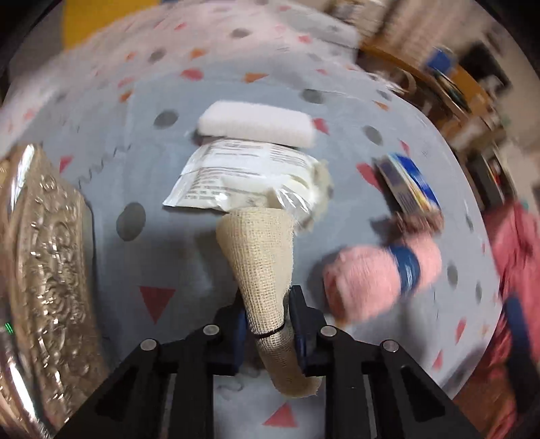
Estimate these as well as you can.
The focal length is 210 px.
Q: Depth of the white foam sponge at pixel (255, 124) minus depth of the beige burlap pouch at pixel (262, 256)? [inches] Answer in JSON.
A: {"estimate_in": 2.5}
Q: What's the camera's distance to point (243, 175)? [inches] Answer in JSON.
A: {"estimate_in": 5.7}
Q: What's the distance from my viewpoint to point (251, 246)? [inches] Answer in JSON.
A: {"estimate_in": 4.0}
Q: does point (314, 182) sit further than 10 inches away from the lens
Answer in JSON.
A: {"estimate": false}
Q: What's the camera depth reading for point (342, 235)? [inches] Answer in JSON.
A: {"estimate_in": 6.9}
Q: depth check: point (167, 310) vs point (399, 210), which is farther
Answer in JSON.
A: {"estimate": "point (399, 210)"}
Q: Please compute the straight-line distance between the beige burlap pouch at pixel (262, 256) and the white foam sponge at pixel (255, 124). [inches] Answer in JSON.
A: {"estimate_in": 5.0}
